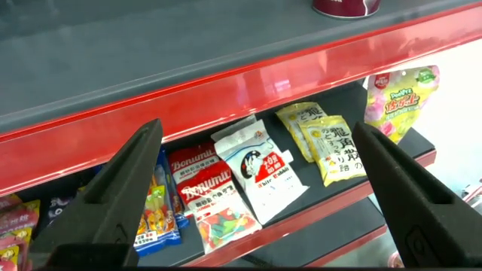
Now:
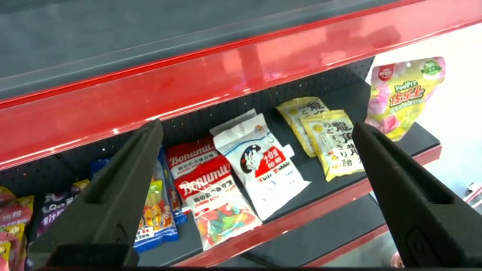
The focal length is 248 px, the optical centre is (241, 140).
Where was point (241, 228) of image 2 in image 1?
[241, 232]
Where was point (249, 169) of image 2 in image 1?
[249, 175]
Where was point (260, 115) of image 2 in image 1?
[260, 121]
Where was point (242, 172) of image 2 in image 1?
[243, 178]
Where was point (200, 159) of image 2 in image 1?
[202, 164]
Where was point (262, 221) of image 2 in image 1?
[262, 225]
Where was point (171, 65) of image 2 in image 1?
[178, 91]
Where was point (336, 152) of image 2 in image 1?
[333, 157]
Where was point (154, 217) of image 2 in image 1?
[157, 221]
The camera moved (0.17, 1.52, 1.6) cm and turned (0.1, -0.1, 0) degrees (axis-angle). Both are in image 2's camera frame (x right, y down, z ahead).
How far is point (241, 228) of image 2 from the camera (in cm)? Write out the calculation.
Match in image 1: (241, 232)
Lens distortion: small
With the camera's turn undone = (241, 232) rotated by (-0.1, 0.1, 0) degrees = (241, 232)
Disparity in y = 232 - 228 = 4 px, too small to triangulate
Depth by eye ≈ 49.4 cm
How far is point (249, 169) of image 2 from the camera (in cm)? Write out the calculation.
Match in image 1: (249, 175)
Lens distortion: small
With the camera's turn undone = (249, 175) rotated by (-0.1, 0.1, 0) degrees = (249, 175)
Disparity in y = 175 - 169 = 6 px, too small to triangulate
Depth by eye ≈ 53.5 cm
